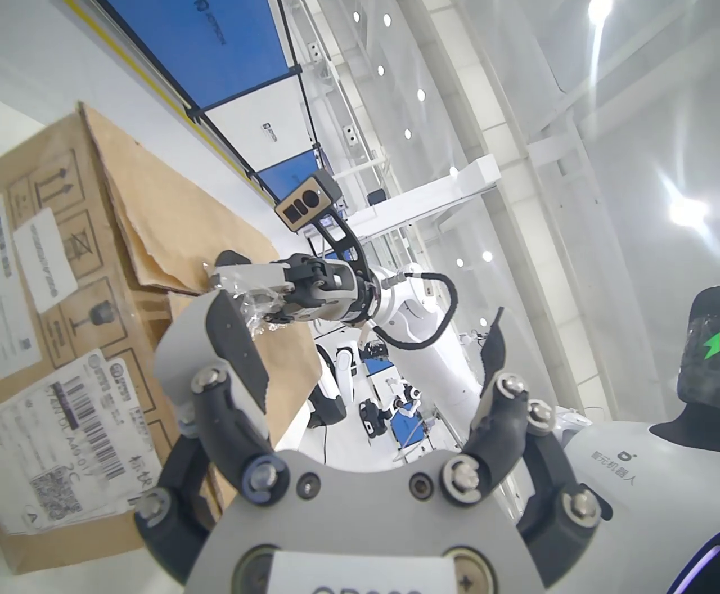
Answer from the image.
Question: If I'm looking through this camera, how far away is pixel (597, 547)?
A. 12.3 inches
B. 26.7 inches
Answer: A.

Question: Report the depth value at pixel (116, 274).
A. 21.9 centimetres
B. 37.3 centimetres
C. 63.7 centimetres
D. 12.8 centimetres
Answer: D.

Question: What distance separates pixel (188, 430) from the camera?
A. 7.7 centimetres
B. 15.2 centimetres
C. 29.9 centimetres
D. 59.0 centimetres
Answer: A.

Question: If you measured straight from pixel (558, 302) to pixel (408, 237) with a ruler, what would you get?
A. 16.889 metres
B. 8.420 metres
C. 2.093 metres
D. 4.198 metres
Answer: D.

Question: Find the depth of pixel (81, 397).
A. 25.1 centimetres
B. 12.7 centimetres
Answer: B.

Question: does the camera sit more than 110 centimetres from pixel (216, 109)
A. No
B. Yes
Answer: B.

